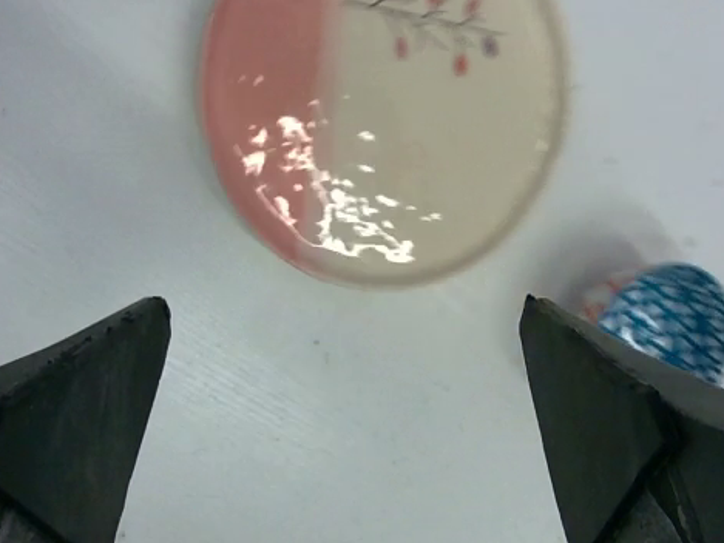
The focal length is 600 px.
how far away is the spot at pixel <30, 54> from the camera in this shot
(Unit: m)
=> 0.278 m
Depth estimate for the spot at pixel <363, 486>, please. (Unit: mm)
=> 393 mm
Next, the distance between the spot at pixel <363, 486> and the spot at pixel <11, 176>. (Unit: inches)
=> 10.7 in
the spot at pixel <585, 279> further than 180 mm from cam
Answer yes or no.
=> yes
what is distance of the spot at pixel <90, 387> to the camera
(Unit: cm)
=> 11.0 cm
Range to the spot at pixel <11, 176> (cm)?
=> 28.8 cm
